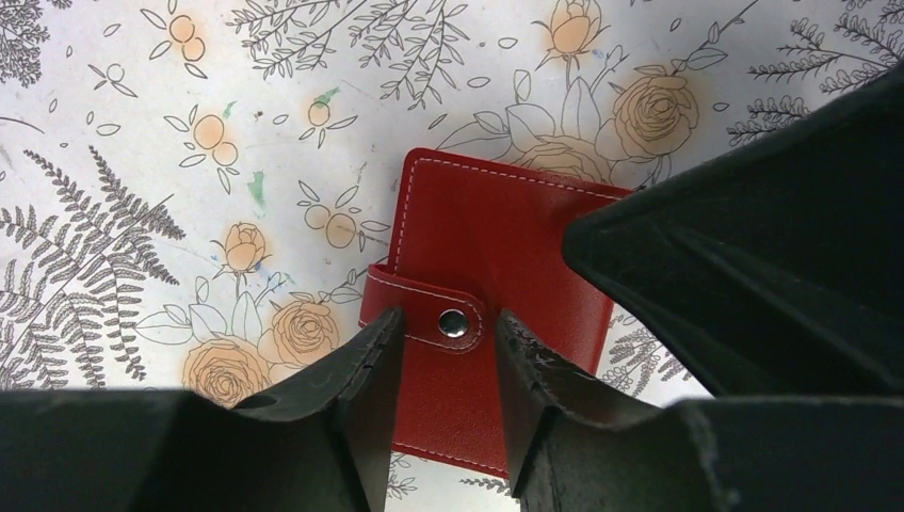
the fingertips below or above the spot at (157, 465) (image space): above
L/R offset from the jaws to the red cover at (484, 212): right 1.2 centimeters
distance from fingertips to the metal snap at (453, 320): 0.3 centimeters
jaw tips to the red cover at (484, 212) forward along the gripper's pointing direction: 2.2 centimeters
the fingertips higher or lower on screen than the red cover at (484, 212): lower
